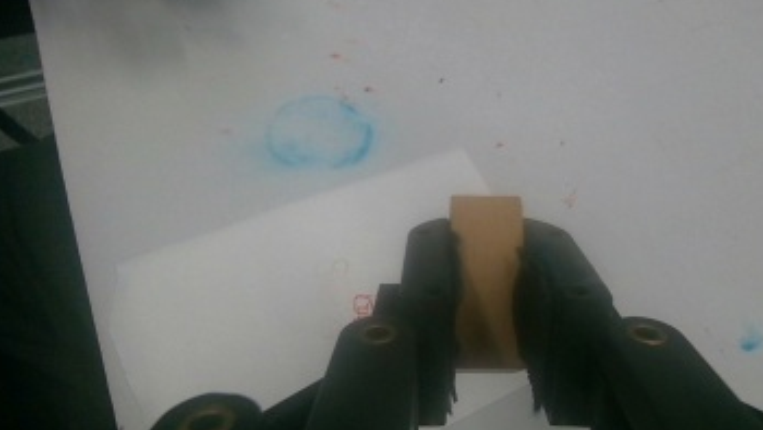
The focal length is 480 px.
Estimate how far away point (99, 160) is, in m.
0.202
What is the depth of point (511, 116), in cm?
23.9
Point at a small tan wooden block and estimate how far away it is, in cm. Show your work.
Location: (487, 219)
Edge pixels: (487, 197), (487, 367)
Span in pixels = 367 - 197 = 170 px
Physical span ≈ 3.9 cm
Distance = focal length · physical span / span in pixels = 480 · 3.9 / 170 = 11.0 cm
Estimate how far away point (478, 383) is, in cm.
17.4
